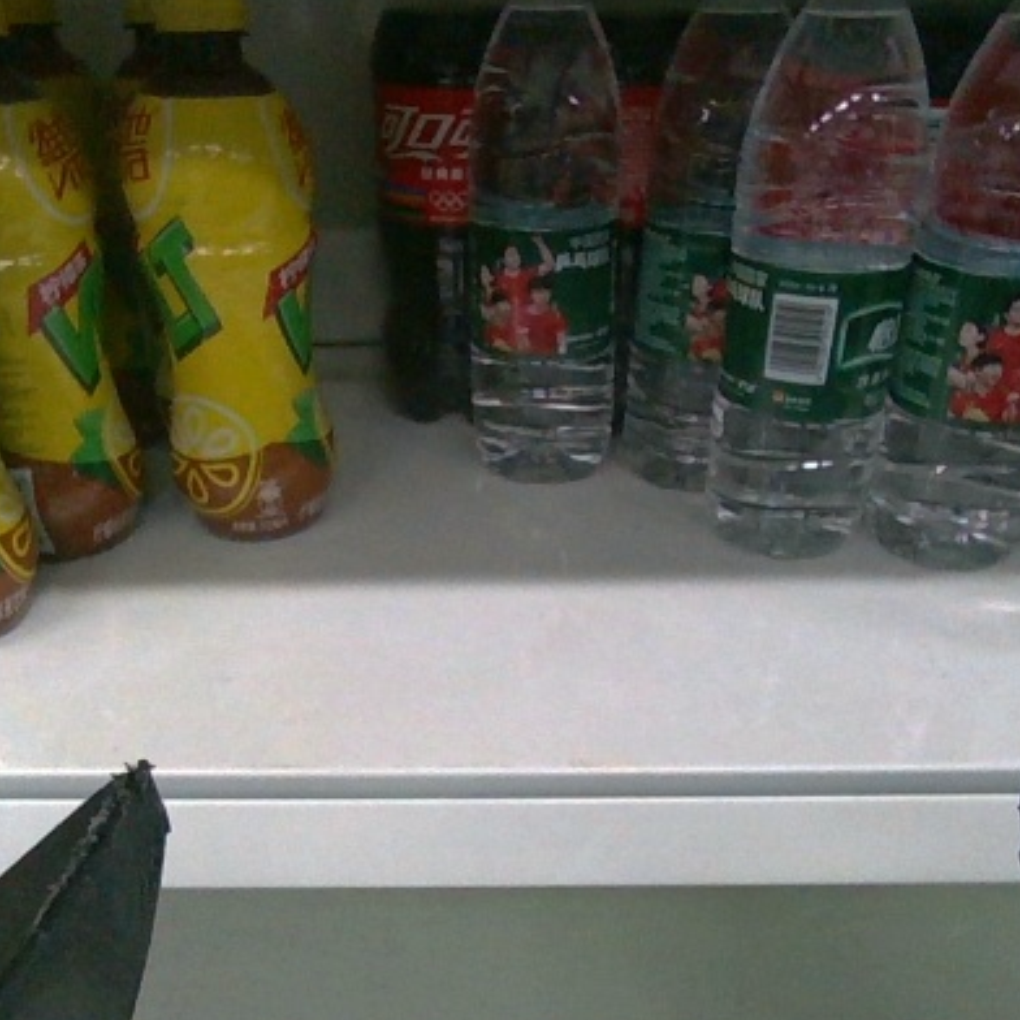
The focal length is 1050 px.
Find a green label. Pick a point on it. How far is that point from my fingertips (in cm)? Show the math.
Where the fingertips would meet: pixel (581, 817), depth ≈ 10.0 cm
Green label: pixel (813, 334), depth ≈ 37.0 cm
Forward = object depth - fingertip depth = 37.0 - 10.0 = 27.0 cm
Right of the fingertips ≈ 10.6 cm
Down from the fingertips ≈ -11.1 cm
Total distance = sqrt(forward^2 + right^2 + down^2) = sqrt(27.0^2 + 10.6^2 + (-11.1)^2) = 31.1 cm
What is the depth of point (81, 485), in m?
0.40
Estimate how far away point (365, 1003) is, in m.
0.52
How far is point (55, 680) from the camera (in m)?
0.35
